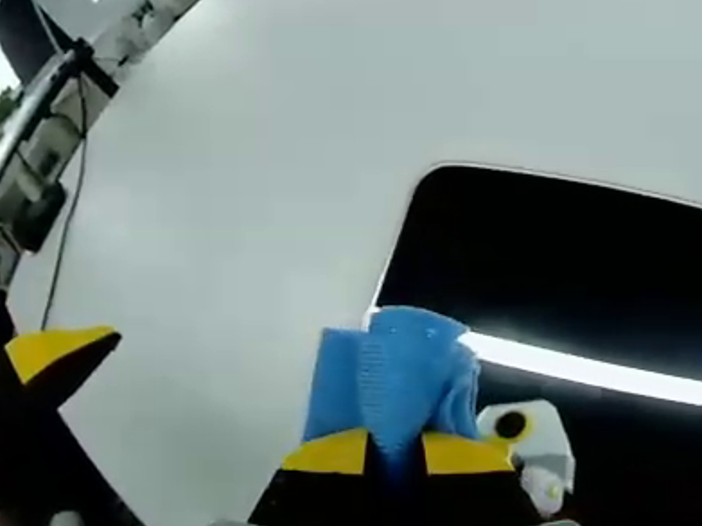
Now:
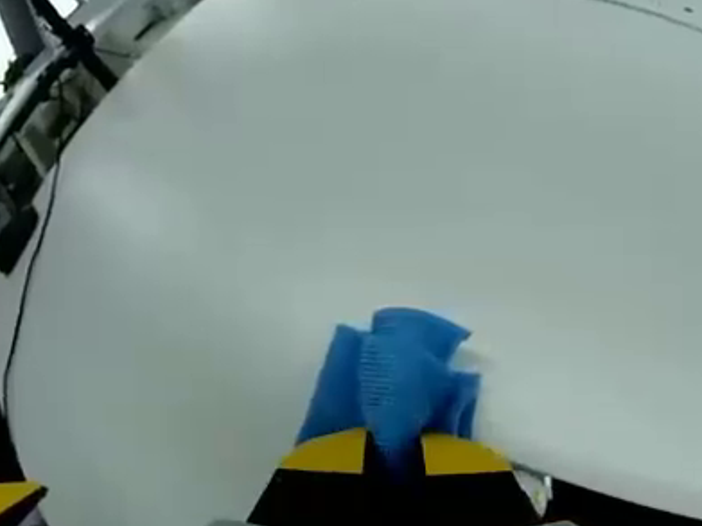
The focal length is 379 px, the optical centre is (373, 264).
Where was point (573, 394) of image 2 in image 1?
[603, 150]
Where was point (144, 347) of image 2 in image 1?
[217, 223]
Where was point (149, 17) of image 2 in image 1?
[124, 50]
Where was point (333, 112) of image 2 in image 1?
[363, 33]
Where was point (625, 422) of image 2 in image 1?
[650, 165]
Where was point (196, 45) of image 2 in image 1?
[210, 27]
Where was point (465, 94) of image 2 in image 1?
[465, 7]
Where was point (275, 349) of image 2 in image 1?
[357, 173]
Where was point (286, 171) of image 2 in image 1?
[334, 72]
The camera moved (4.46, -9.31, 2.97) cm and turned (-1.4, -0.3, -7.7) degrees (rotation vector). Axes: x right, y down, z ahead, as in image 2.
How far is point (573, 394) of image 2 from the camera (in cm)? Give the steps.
Match in image 1: (603, 150)
Lens distortion: too large to triangulate
Depth by eye ≈ 12.3 cm
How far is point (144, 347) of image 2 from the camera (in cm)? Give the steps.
Match in image 1: (217, 223)
Lens distortion: too large to triangulate
Depth by eye ≈ 19.2 cm
